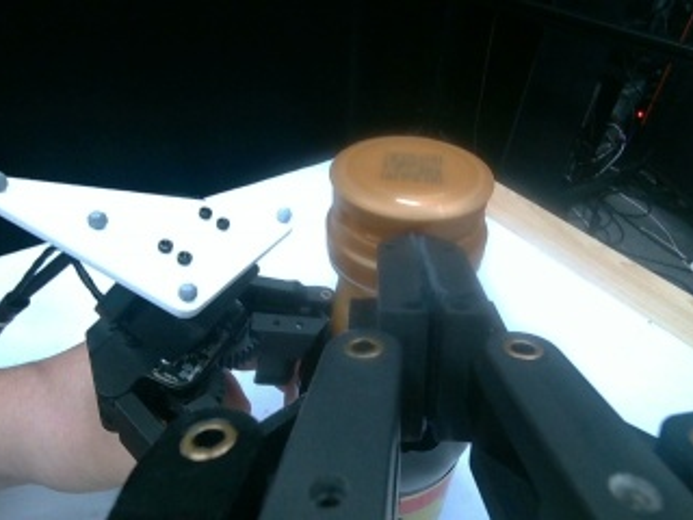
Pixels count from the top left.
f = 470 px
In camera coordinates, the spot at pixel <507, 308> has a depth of 413 mm.
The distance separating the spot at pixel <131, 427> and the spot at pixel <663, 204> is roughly 2098 mm.
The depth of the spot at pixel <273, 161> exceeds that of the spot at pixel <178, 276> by 958 mm.
